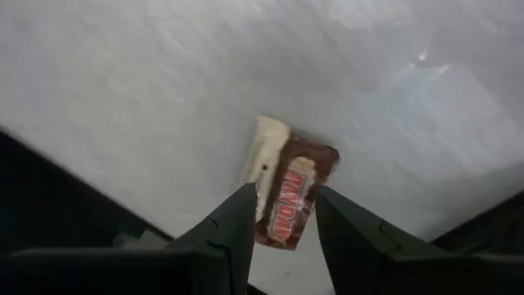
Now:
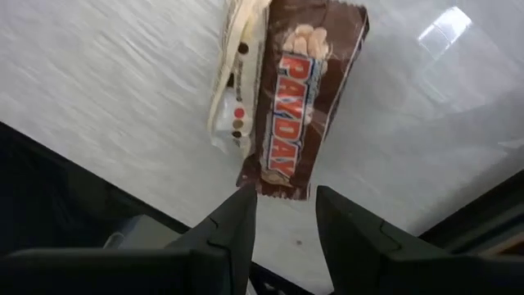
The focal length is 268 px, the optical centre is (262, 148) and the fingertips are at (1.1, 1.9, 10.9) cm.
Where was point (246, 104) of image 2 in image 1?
[262, 195]
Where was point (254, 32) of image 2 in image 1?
[272, 159]
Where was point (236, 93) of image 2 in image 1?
[257, 188]
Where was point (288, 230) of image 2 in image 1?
[281, 266]
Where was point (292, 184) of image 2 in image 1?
[286, 243]
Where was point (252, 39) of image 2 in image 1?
[270, 163]
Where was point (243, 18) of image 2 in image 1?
[267, 151]
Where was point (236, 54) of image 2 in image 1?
[260, 169]
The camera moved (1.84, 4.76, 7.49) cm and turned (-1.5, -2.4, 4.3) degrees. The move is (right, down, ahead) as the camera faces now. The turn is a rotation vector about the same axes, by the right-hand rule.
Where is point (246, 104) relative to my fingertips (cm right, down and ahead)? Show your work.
In image 1: (262, 195)
Lens distortion: small
Without the rotation = (262, 195) rotated by (1.5, 2.4, -4.3) degrees = (276, 187)
Disparity in y = 187 - 104 = 83 px
Pixels from centre = 187 - 148 = 39 px
Depth = (focal length * move down - pixels from centre * move ahead) / disparity = (268 * 4.76 - 39 * 7.49) / 83 = (1275.68 - 292.11) / 83 = 983.57 / 83 = 11.9 cm
Right of the camera = (x - centre x) * depth / focal length = (246 - 262) * 11.9 / 268 = -0.7 cm
Down from the camera = (y - centre y) * depth / focal length = (104 - 148) * 11.9 / 268 = -2.0 cm
From the fingertips = (right, down, depth) - fingertips = (-0.7, -2.0, 11.9) - (1.1, 1.9, 10.9) = (-1.8, -3.9, 1.0) cm
Between the fingers? no
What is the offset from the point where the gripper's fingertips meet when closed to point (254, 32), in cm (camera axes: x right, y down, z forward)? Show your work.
In image 1: (272, 159)
Lens distortion: small
Without the rotation = (272, 159) rotated by (1.5, 2.4, -4.3) degrees = (284, 151)
Disparity in y = 151 - 32 = 119 px
Pixels from centre = 151 - 148 = 3 px
Depth = (focal length * move down - pixels from centre * move ahead) / disparity = (268 * 4.76 - 3 * 7.49) / 119 = (1275.68 - 22.47) / 119 = 1253.21 / 119 = 10.5 cm
Right of the camera = (x - centre x) * depth / focal length = (254 - 262) * 10.5 / 268 = -0.3 cm
Down from the camera = (y - centre y) * depth / focal length = (32 - 148) * 10.5 / 268 = -4.5 cm
From the fingertips = (right, down, depth) - fingertips = (-0.3, -4.5, 10.5) - (1.1, 1.9, 10.9) = (-1.4, -6.4, -0.4) cm
Between the fingers? no
